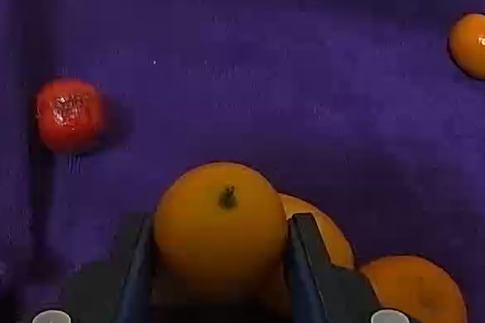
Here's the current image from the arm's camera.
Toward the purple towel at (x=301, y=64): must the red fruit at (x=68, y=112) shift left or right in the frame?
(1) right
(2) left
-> (1) right
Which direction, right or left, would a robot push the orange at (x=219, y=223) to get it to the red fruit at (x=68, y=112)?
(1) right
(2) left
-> (2) left
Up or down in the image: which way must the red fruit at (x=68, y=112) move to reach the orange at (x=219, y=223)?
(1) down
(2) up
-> (1) down
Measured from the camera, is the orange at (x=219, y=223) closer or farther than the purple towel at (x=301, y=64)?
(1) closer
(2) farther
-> (1) closer
